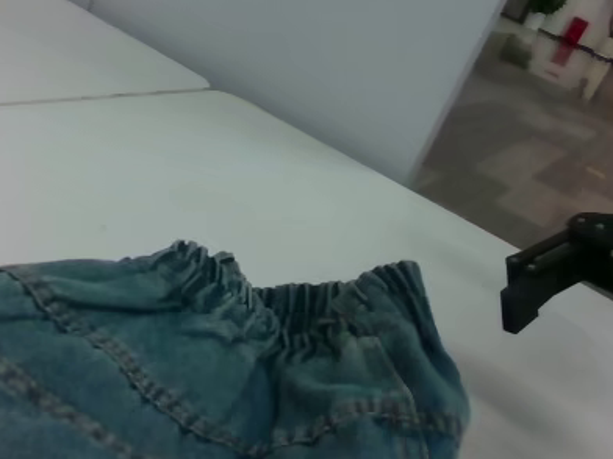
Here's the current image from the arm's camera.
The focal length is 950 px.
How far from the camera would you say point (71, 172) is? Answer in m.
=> About 0.567 metres.
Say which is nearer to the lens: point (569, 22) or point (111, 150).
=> Point (111, 150).
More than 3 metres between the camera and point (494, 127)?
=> Yes.
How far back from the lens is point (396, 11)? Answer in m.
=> About 0.853 metres.
